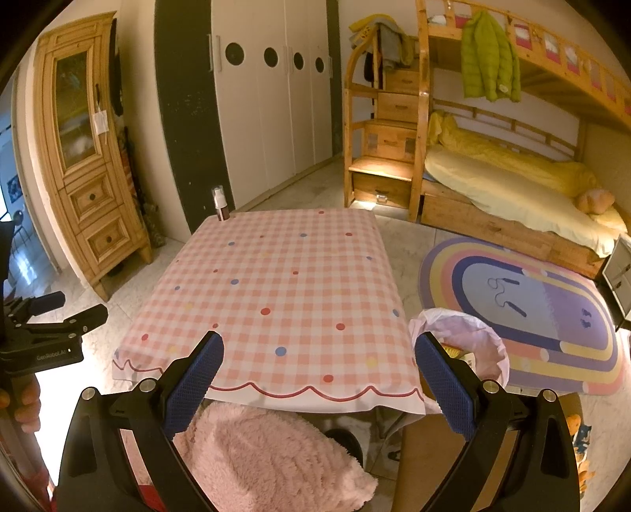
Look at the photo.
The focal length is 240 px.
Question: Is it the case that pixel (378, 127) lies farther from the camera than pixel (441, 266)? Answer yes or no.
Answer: yes

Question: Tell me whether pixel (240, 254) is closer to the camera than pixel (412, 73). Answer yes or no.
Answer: yes

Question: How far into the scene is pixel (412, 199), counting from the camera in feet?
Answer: 4

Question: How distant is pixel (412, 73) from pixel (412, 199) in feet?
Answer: 5

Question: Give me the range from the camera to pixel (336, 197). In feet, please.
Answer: 6

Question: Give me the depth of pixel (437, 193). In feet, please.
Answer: 4

